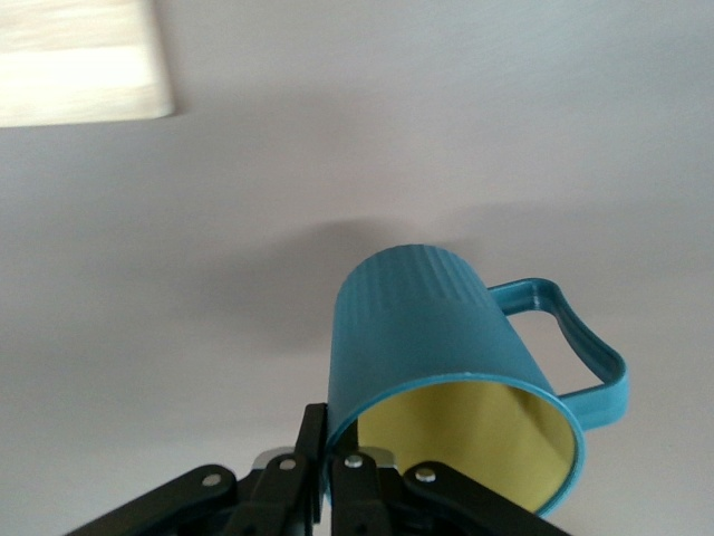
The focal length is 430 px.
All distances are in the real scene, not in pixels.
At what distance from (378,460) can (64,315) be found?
0.295 metres

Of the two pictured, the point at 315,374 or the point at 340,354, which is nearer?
the point at 340,354

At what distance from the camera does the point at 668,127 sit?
0.846 ft

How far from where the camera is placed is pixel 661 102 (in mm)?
252

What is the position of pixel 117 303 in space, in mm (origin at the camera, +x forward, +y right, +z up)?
(312, -176, -24)

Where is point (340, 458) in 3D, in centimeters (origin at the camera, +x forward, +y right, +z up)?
(11.9, -0.5, -5.2)

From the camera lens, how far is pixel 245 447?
14.66 inches

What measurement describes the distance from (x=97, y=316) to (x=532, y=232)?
31.6cm

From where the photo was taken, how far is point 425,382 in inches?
4.84

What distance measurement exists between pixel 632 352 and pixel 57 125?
42.3cm

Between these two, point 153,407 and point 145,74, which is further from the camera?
point 153,407

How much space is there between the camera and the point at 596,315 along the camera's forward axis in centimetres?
31.3

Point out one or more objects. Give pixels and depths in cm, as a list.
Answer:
- dark teal ribbed mug (445,356): 12.9 cm

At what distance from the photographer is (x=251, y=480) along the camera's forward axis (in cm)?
11.6

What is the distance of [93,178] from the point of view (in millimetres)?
273

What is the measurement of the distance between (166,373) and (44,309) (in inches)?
3.88

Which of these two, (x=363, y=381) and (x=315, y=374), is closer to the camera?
(x=363, y=381)

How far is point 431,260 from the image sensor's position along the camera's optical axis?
18.9 centimetres
